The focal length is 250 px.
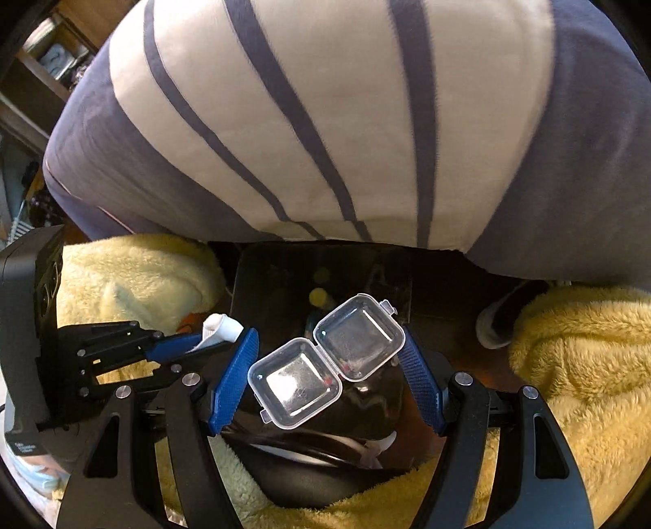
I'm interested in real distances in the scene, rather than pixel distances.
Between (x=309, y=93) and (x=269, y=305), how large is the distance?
39.3cm

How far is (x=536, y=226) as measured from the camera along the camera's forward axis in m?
0.110

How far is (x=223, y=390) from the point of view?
71 millimetres

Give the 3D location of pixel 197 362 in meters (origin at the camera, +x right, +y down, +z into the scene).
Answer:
(-0.079, 0.059, 0.133)

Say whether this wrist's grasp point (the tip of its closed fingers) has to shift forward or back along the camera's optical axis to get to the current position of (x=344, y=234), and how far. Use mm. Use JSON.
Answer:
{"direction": "forward", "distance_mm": 90}

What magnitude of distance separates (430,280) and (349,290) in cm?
15.0

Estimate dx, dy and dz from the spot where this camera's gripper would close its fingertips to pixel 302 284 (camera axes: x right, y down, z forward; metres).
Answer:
(-0.041, -0.008, 0.308)

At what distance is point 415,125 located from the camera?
0.082 metres

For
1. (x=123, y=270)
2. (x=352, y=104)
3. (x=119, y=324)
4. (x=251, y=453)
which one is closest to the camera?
(x=352, y=104)

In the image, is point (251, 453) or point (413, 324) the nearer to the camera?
point (251, 453)

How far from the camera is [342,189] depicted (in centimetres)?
14.4

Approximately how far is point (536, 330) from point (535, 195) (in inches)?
8.28

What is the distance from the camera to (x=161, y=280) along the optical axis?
0.996 ft

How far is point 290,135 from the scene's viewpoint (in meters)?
0.105

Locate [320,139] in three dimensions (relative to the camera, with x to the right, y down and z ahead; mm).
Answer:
(-2, -59, 105)

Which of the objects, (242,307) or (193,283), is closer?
(193,283)

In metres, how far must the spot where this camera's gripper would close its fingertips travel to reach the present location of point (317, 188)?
0.087

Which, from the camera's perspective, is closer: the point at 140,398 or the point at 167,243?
the point at 140,398

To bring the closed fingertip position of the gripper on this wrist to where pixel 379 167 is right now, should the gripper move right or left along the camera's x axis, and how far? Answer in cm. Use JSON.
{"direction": "right", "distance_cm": 2.6}

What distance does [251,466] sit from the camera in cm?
21.1

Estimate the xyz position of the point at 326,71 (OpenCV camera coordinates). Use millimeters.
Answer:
(0, -69, 68)

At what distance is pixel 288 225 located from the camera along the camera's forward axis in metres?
0.216

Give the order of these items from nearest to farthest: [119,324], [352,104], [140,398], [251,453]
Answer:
[140,398], [352,104], [119,324], [251,453]

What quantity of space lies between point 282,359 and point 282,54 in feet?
0.405

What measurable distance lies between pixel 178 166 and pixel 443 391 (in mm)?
192

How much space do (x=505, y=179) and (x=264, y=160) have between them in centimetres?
12.7

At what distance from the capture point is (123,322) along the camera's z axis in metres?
0.139
